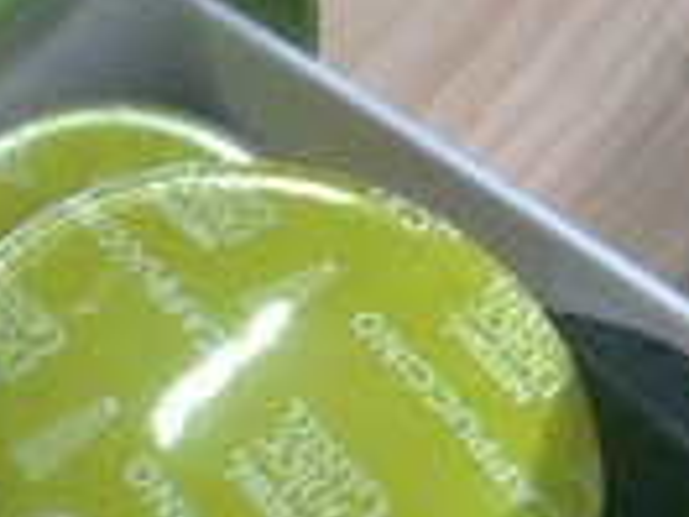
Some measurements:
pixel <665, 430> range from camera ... 8.4 centimeters.
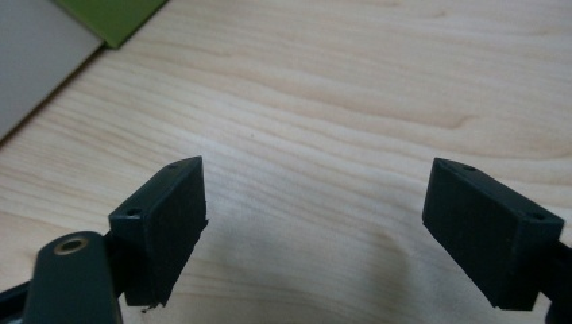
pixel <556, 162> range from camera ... 13.5 centimeters.
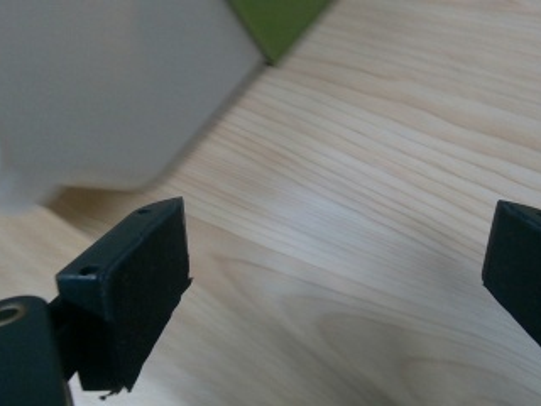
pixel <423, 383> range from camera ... 11.4 centimeters.
